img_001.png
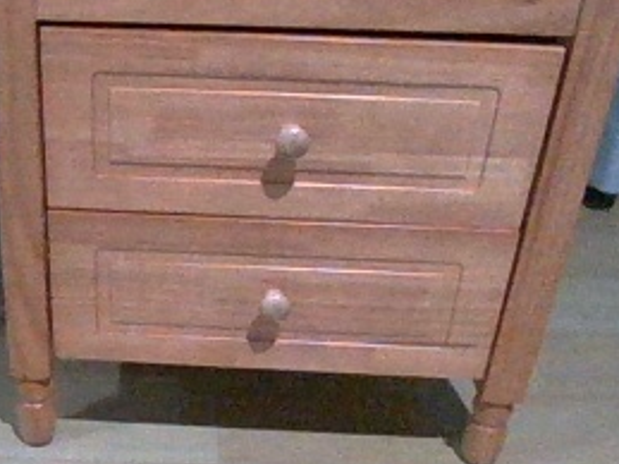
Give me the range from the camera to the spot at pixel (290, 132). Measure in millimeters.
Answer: Depth: 699 millimetres.
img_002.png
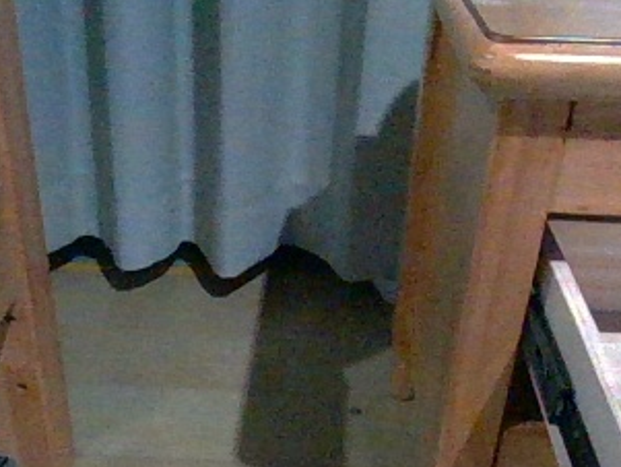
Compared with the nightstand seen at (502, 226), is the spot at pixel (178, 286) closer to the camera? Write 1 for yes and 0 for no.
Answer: 0
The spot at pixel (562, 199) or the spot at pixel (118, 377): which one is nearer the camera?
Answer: The spot at pixel (562, 199) is closest.
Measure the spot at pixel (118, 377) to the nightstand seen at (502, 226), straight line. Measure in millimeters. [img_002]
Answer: Around 649 millimetres, point to point.
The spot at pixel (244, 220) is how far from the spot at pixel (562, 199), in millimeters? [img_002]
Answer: Around 694 millimetres, point to point.
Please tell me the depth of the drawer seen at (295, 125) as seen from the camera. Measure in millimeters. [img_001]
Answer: It's roughly 701 millimetres from the lens.
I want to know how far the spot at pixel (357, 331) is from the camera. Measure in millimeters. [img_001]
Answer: Approximately 786 millimetres.
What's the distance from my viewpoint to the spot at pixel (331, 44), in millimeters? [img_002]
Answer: Looks like 1035 millimetres.
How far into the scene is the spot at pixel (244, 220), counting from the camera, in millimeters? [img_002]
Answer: I'd estimate 1103 millimetres.
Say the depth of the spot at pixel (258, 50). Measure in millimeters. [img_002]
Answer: About 998 millimetres from the camera.
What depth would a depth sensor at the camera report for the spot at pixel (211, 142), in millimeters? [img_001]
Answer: About 702 millimetres.
